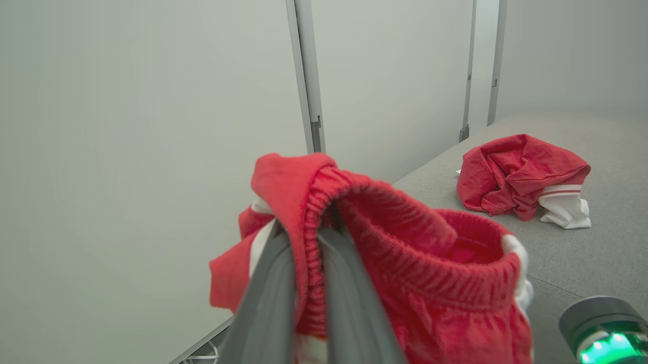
For this image, determine the depth of point (186, 111). Roughly is fine.
Answer:
around 496 millimeters
If you stretched a string from point (56, 26) straight to point (186, 111), how long would it be? Roughly is fine.
Answer:
around 215 millimeters
Of point (56, 26) and point (176, 228), which sits deeper in the scene?
Answer:
point (176, 228)
How much is the distance from point (601, 16) to point (64, 185)? Roughly is fine.
Answer:
around 1697 millimeters
What's the camera depth reading for point (402, 156)? Roughly is fine.
Answer:
around 1113 millimeters
